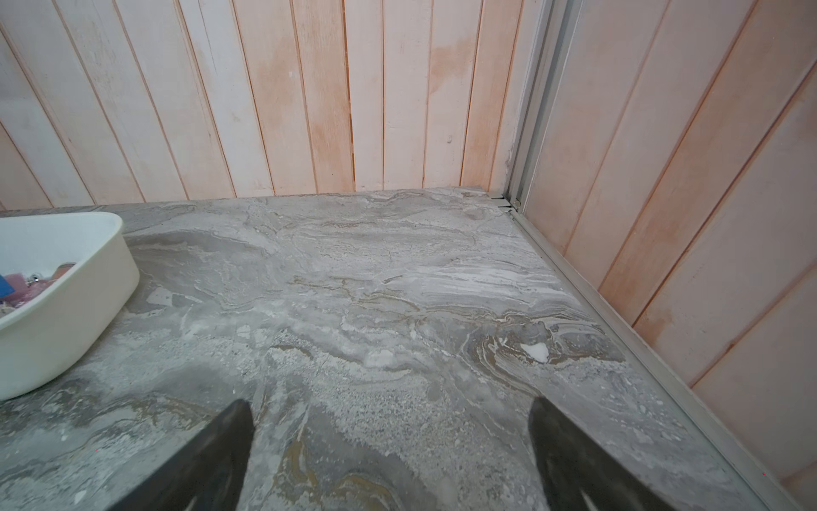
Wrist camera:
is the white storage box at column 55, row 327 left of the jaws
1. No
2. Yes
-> 2. Yes
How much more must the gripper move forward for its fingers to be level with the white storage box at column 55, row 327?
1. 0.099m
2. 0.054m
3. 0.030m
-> 1. 0.099m
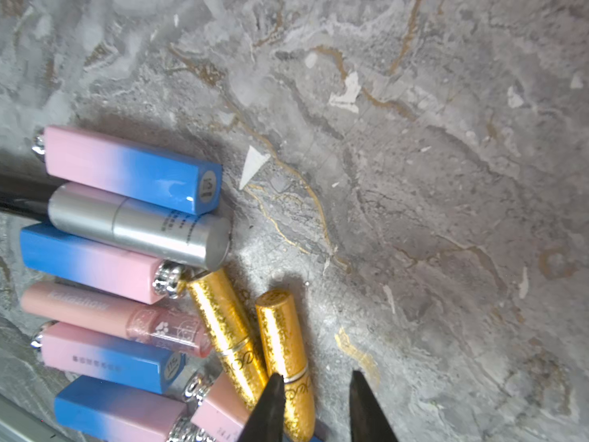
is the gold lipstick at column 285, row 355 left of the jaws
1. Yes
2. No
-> 1. Yes
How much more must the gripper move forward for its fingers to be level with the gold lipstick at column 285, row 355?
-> 0.021m
